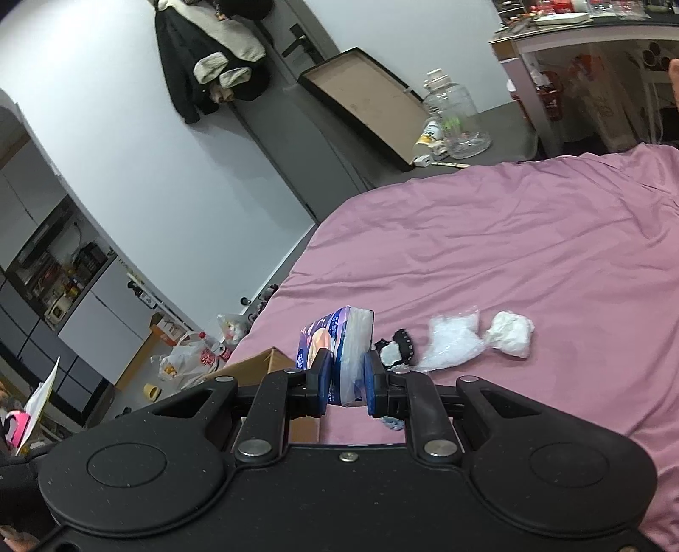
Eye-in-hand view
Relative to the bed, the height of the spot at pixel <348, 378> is 190 mm.
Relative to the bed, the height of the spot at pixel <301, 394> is 221 mm.
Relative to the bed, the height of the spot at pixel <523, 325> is 30 mm.
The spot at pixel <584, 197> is 0 mm above the bed.
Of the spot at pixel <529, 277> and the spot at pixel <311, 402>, the spot at pixel <311, 402> is higher.
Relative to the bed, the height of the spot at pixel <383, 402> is 205 mm.
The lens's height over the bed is 285 mm.
